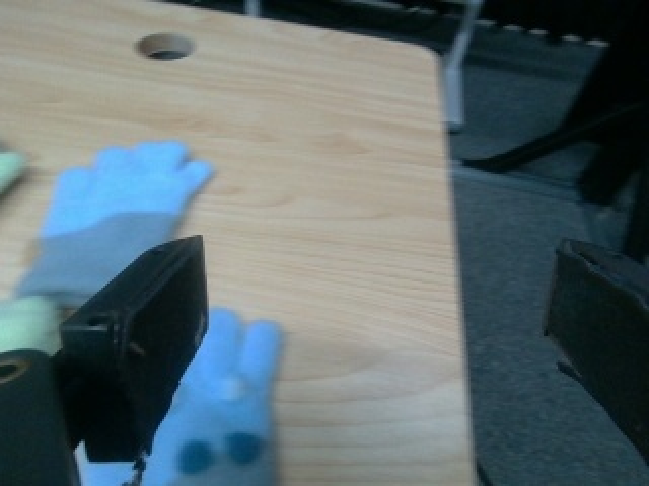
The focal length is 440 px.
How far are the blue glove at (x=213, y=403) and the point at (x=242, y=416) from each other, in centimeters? ~1.3cm
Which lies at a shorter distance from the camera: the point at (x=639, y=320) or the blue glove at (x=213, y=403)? The point at (x=639, y=320)
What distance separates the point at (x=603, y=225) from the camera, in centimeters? ~120.9cm
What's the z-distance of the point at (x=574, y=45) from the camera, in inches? ~77.7in
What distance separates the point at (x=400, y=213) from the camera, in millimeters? ~289mm
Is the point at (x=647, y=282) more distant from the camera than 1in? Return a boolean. True
